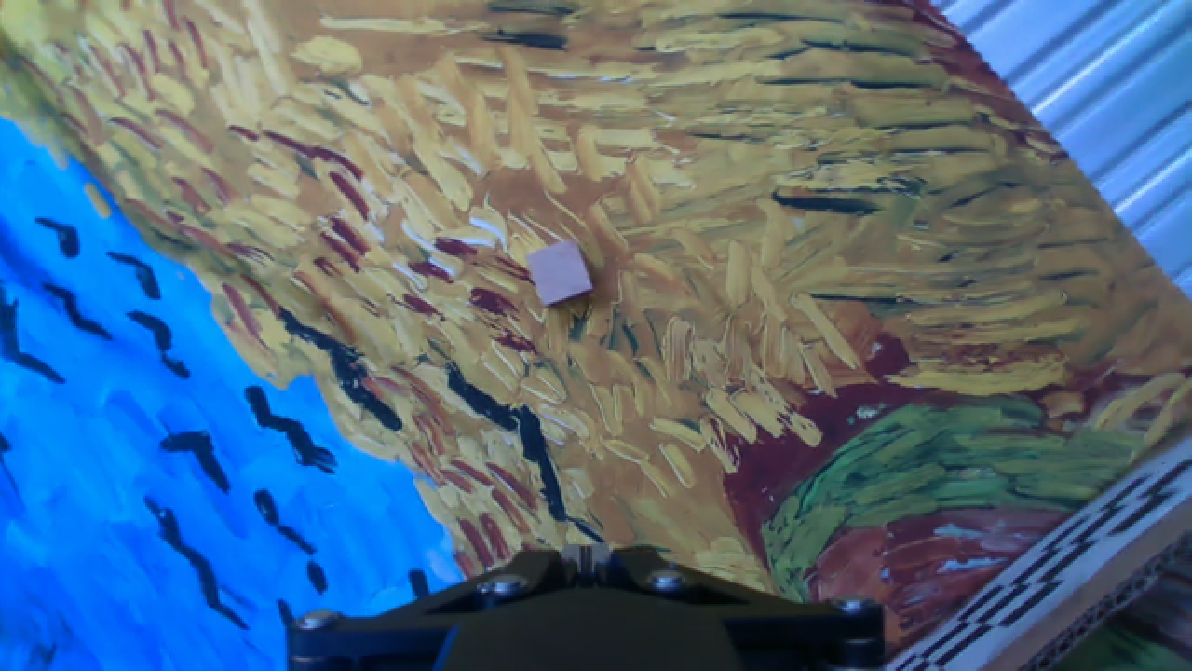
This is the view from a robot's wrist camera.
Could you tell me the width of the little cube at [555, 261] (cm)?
approx. 2.9cm
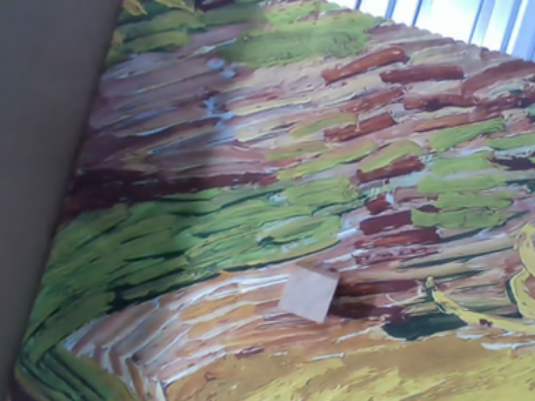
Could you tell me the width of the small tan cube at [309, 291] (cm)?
approx. 3.1cm
